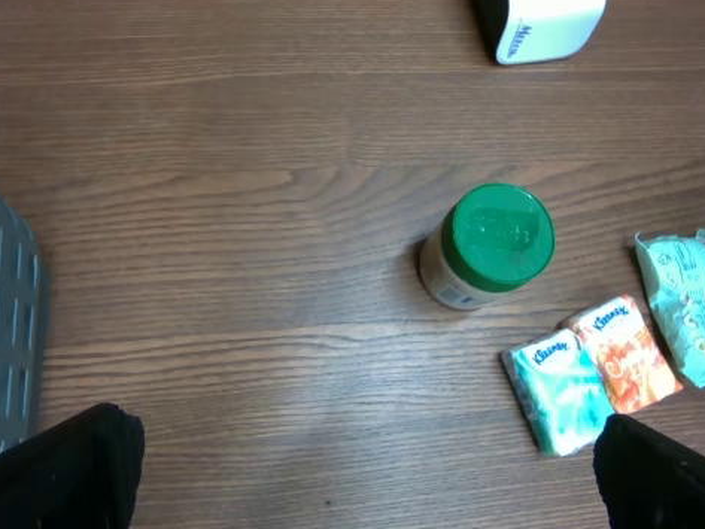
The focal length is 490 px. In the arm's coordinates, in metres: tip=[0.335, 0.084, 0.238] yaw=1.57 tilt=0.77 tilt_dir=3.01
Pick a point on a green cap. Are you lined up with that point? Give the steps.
Green cap: pixel (500, 228)
Spot straight below the gripper: (317, 419)
Offset right in the image ~ 0.102 m
Offset up in the image ~ 0.111 m
Image right, in the arm's axes = (cos(yaw), sin(yaw)) = (cos(1.57), sin(1.57)) = (0.001, 1.000)
Image up, in the arm's axes = (-sin(yaw), cos(yaw)) = (-1.000, 0.001)
Move = offset right * image right + offset up * image up = 0.102 * (0.001, 1.000) + 0.111 * (-1.000, 0.001) = (-0.111, 0.102) m
New position = tip + move = (0.335, 0.084) + (-0.111, 0.102) = (0.224, 0.186) m
Distance to move = sqrt((-0.111)**2 + 0.102**2) = 0.151 m
Lined up (within 0.02 m)? 0.151 >= 0.02, so no
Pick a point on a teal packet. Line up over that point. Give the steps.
Teal packet: pixel (704, 306)
Spot straight below the gripper: (317, 419)
Offset right in the image ~ 0.285 m
Offset up in the image ~ 0.082 m
Image right, in the arm's axes = (cos(yaw), sin(yaw)) = (cos(1.57), sin(1.57)) = (0.001, 1.000)
Image up, in the arm's axes = (-sin(yaw), cos(yaw)) = (-1.000, 0.001)
Move = offset right * image right + offset up * image up = 0.285 * (0.001, 1.000) + 0.082 * (-1.000, 0.001) = (-0.082, 0.285) m
New position = tip + move = (0.335, 0.084) + (-0.082, 0.285) = (0.253, 0.369) m
Distance to move = sqrt((-0.082)**2 + 0.285**2) = 0.297 m
Lined up already (within 0.02 m)? 0.297 >= 0.02, so no
